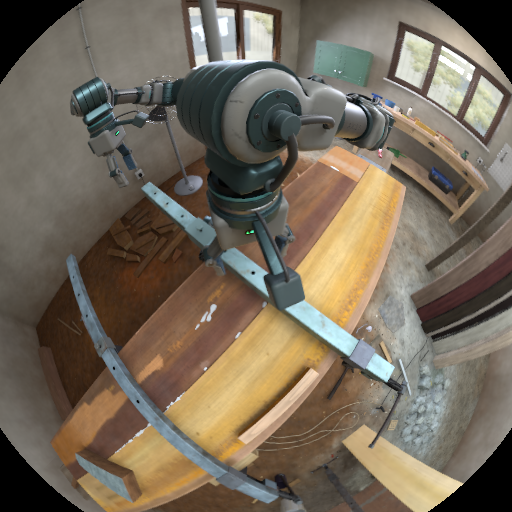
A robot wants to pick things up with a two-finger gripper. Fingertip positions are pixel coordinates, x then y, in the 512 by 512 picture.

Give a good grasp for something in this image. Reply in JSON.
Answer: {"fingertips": [[266, 399], [284, 417]]}

